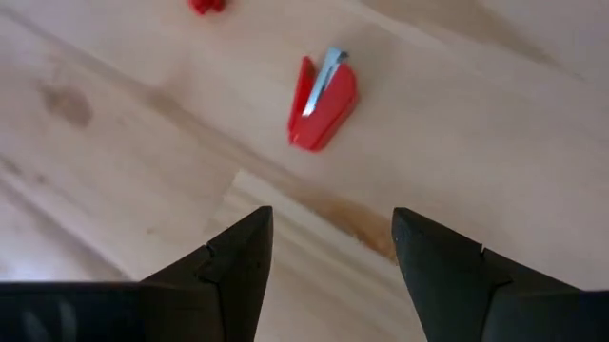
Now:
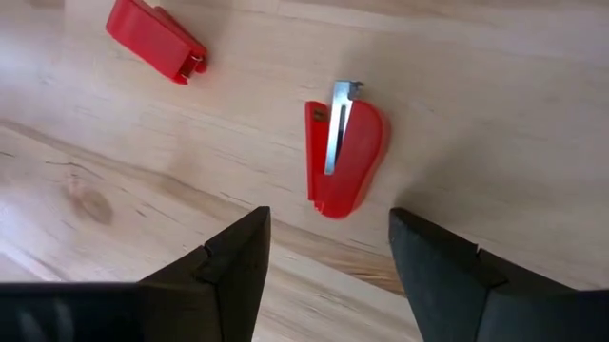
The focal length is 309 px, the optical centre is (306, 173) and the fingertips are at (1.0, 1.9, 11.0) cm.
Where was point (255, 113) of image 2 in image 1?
[257, 56]
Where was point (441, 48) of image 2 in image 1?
[406, 47]
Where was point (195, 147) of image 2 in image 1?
[193, 71]
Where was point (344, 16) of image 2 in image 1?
[351, 5]
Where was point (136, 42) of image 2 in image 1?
out of view
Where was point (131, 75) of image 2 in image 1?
out of view
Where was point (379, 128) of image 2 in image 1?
[353, 90]
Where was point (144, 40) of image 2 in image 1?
out of view
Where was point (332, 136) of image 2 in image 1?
[317, 87]
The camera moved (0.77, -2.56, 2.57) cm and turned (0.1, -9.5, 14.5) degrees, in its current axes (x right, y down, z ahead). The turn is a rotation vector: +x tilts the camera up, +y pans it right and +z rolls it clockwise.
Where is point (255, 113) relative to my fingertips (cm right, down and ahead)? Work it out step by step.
In image 1: (257, 56)
Lens distortion: small
With the camera's turn undone = (257, 56) rotated by (-0.1, 9.5, -14.5) degrees = (281, 68)
Disparity in y = 68 - 113 = -45 px
Pixels from centre = 68 - 173 = -105 px
Depth = (focal length · move down - pixels from centre · move ahead) / disparity = (309 · (-2.56) - (-105) · 2.57) / (-45) = (-791.04 - (-269.85)) / (-45) = -521.19 / (-45) = 11.6 cm
Right of the camera = (x - centre x) · depth / focal length = (255 - 306) · 11.6 / 309 = -1.9 cm
Down from the camera = (y - centre y) · depth / focal length = (113 - 173) · 11.6 / 309 = -2.3 cm
Offset = (right, down, depth) - fingertips = (-1.9, -2.3, 11.6) - (1.0, 1.9, 11.0) = (-2.9, -4.2, 0.6) cm
If I closed now, would that point be between the fingertips? no
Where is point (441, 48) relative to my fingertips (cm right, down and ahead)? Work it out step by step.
In image 1: (406, 47)
Lens distortion: small
With the camera's turn undone = (406, 47) rotated by (-0.1, 9.5, -14.5) degrees = (428, 11)
Disparity in y = 11 - 48 = -37 px
Pixels from centre = 11 - 173 = -162 px
Depth = (focal length · move down - pixels from centre · move ahead) / disparity = (309 · (-2.56) - (-162) · 2.57) / (-37) = (-791.04 - (-416.34)) / (-37) = -374.7 / (-37) = 10.1 cm
Right of the camera = (x - centre x) · depth / focal length = (441 - 306) · 10.1 / 309 = 4.4 cm
Down from the camera = (y - centre y) · depth / focal length = (48 - 173) · 10.1 / 309 = -4.1 cm
Offset = (right, down, depth) - fingertips = (4.4, -4.1, 10.1) - (1.0, 1.9, 11.0) = (3.4, -6.0, -0.9) cm
If I closed now, would that point be between the fingertips? no
